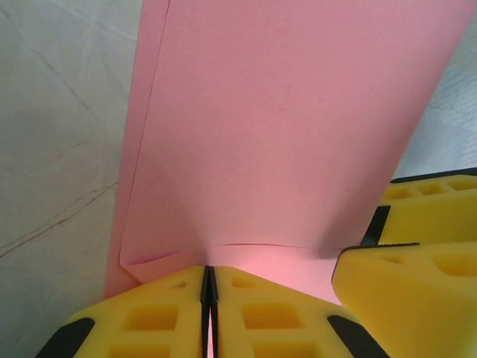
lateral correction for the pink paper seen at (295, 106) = right
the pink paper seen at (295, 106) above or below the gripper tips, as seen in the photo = above
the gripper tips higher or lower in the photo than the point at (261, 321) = higher
